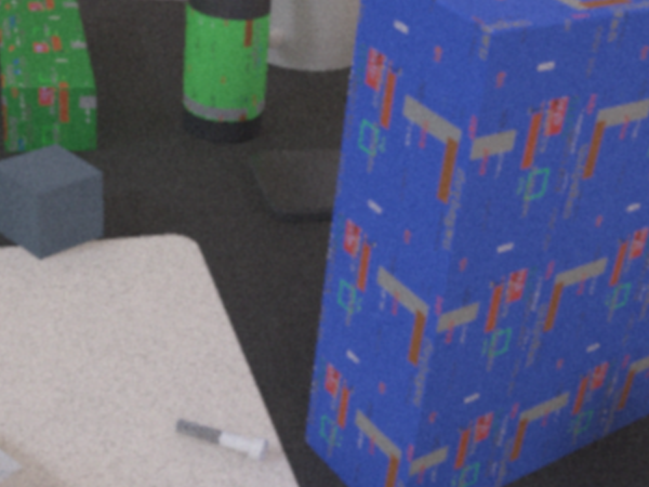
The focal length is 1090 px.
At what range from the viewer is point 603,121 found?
13.68 inches

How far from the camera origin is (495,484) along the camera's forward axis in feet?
1.395

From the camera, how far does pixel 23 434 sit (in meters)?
0.431

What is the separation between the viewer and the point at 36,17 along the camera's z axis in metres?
0.683

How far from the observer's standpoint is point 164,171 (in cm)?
61.9

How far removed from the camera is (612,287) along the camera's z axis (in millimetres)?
403

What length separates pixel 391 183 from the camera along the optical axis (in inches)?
13.91

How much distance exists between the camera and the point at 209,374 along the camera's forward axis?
18.59 inches

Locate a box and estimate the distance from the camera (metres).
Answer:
(532,201), 0.347 metres

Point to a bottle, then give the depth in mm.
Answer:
(227,30), 618 mm

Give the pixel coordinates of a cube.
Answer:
(47, 201)
